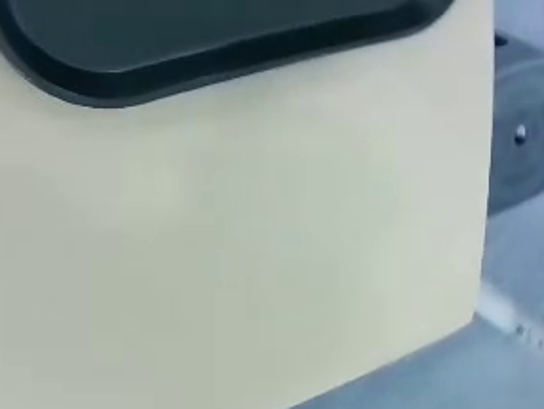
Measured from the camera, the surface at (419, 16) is 37.3 cm away.
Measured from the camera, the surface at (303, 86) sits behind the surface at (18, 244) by 4.9 cm.
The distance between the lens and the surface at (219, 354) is 40.0 cm.
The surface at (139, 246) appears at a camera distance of 34.9 cm.
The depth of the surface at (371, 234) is 42.6 cm.
